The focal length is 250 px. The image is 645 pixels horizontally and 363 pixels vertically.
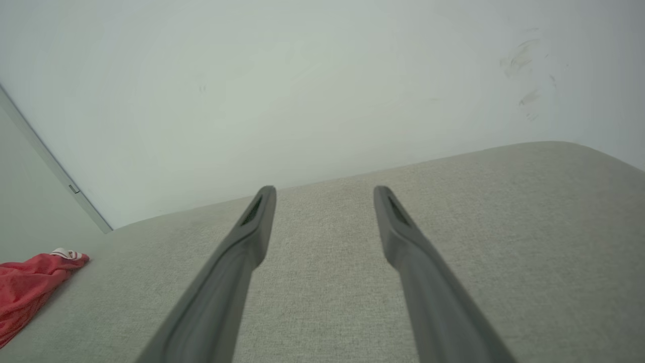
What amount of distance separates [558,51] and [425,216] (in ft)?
1.72

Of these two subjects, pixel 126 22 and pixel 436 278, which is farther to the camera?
pixel 126 22

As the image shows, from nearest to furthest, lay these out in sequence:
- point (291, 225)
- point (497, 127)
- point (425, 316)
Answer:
point (425, 316) < point (291, 225) < point (497, 127)

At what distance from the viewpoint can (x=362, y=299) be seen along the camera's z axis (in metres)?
0.24

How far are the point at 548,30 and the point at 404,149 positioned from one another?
0.38 m

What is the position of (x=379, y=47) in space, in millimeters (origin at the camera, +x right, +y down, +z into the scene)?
(131, -293, 539)

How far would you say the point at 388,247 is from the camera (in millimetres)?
84

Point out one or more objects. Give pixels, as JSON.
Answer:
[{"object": "garment", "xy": [25, 290]}]

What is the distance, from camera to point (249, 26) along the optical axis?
556mm

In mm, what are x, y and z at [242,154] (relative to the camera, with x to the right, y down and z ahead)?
(-226, -71, 708)

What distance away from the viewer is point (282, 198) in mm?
488

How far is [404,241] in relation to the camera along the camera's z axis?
0.08 m

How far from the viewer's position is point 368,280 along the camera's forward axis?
0.25 meters

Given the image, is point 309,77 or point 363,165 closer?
point 309,77

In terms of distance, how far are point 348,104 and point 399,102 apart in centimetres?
12.2

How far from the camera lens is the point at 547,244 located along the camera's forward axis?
234 mm

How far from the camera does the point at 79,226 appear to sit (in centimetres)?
84.1

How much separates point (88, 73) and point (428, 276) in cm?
95.9
